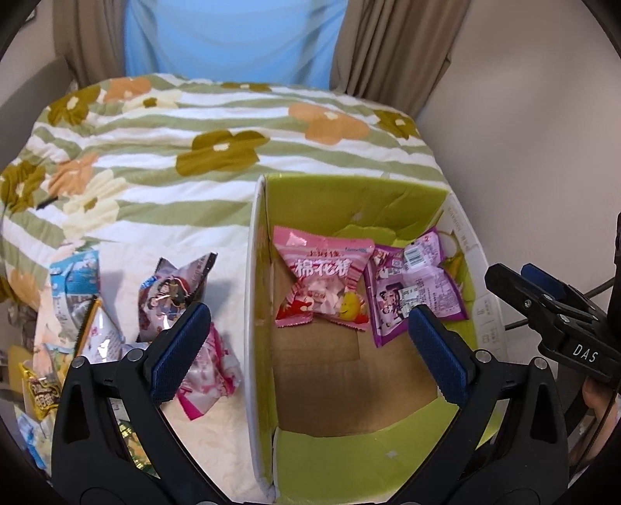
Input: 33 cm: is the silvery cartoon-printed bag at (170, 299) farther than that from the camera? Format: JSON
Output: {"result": false}
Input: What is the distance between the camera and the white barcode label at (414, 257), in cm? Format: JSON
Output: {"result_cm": 25.3}
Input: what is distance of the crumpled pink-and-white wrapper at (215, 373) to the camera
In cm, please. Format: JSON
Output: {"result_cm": 19.0}
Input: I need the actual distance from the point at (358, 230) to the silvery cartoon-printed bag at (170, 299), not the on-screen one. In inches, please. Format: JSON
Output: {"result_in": 9.1}
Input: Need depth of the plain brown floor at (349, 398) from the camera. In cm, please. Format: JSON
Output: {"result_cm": 23.1}
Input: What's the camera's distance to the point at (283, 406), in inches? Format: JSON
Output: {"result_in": 8.4}
